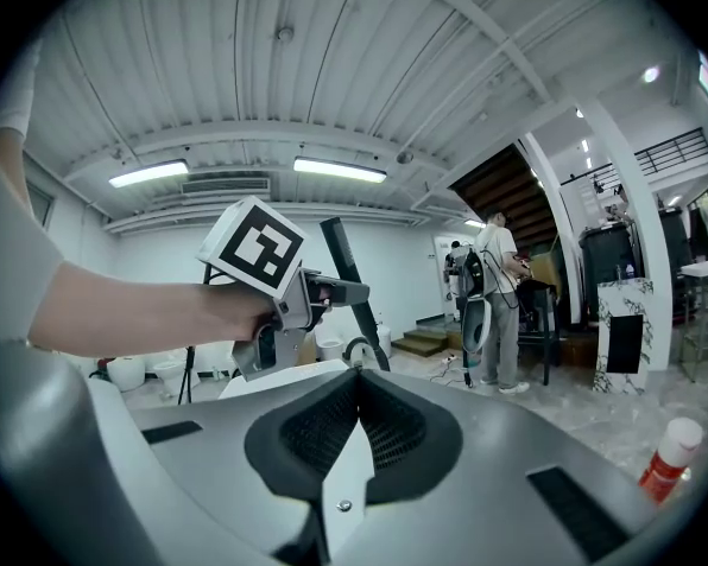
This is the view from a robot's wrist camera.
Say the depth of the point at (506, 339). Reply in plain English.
The depth is 1.37 meters.
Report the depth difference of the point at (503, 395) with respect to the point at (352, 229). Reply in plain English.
Roughly -2.69 meters.
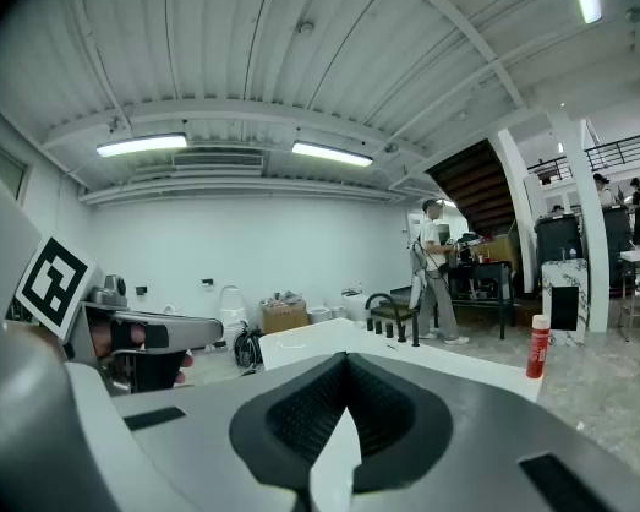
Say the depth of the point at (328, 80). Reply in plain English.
The depth is 1.77 meters.
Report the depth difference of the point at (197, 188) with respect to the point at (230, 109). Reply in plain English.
Roughly 1.23 meters.
